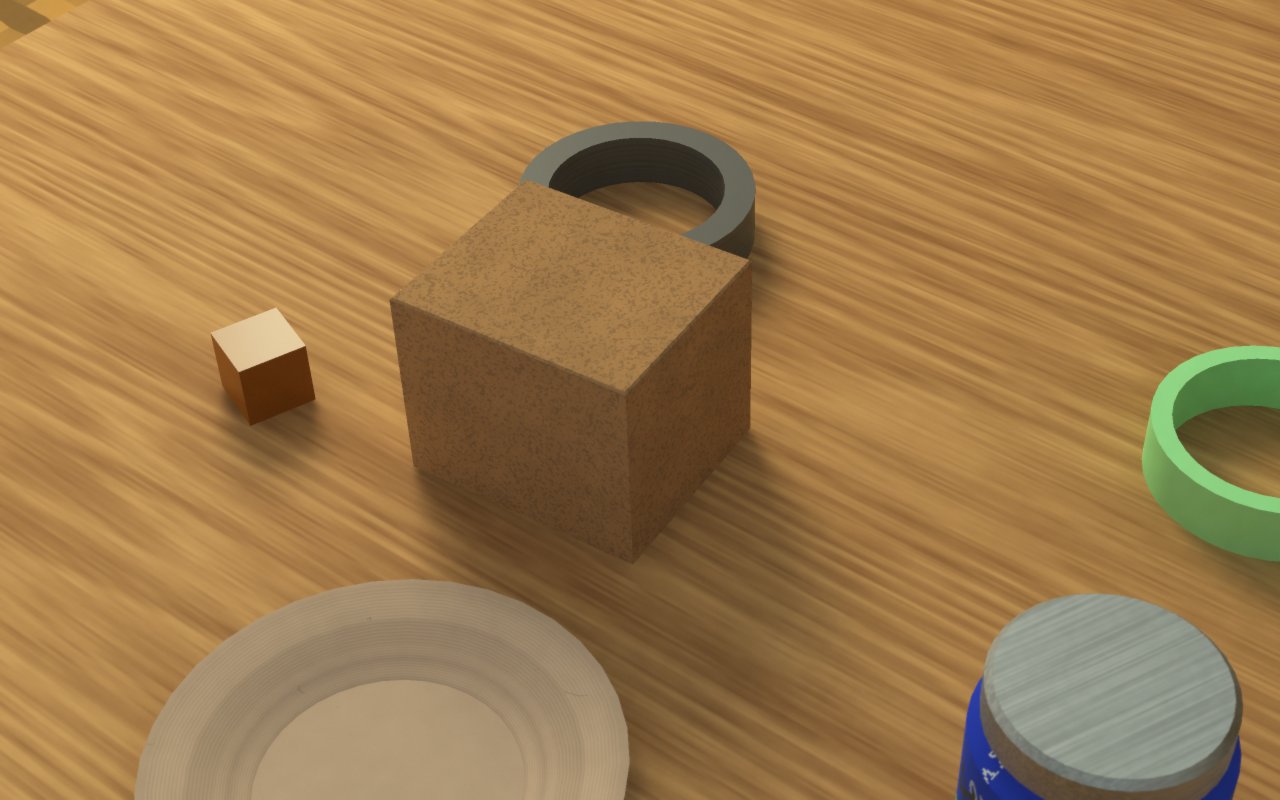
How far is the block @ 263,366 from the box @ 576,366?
155 millimetres
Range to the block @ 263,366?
761 millimetres
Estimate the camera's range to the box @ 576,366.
668 millimetres
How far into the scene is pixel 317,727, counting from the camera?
657 millimetres
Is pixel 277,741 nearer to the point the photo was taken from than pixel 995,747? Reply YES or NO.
NO
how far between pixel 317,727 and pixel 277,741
14 millimetres
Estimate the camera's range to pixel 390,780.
640 millimetres
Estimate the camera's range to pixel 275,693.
662 millimetres
